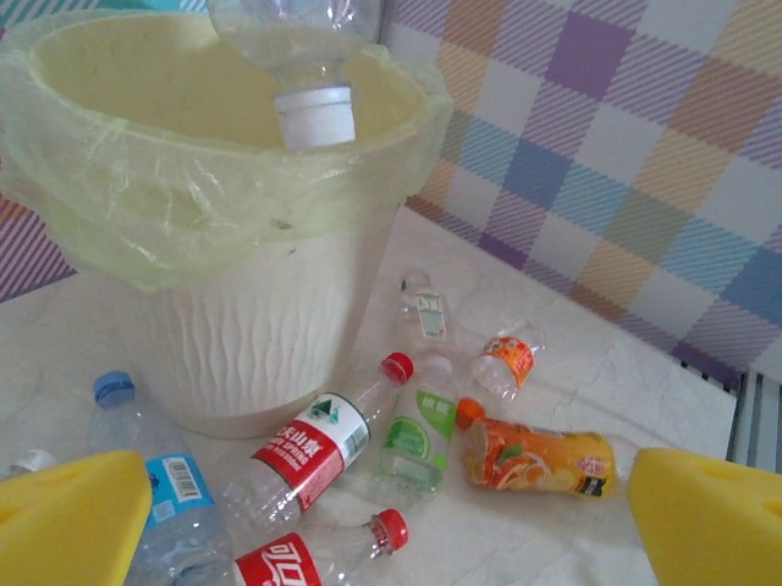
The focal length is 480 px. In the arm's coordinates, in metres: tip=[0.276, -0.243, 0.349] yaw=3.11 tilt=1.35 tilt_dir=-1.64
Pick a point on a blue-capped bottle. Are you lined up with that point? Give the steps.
Blue-capped bottle: at (183, 548)
Spot straight below the gripper: below the image
Offset right in the image ≈ -0.088 m
Offset up in the image ≈ 0.091 m
Image right, in the arm's axes = (cos(yaw), sin(yaw)) = (cos(3.11), sin(3.11)) = (-1.000, 0.032)
Image up, in the arm's axes = (-sin(yaw), cos(yaw)) = (-0.032, -1.000)
Move = offset right × image right + offset up × image up = -0.088 × (-1.000, 0.032) + 0.091 × (-0.032, -1.000) = (0.085, -0.094) m
New position = tip + move = (0.276, -0.243) + (0.085, -0.094) = (0.361, -0.337) m
Length of the move = √(0.085² + (-0.094)²) = 0.127 m
Lined up (within 0.02 m)? 0.127 ≥ 0.02, so no
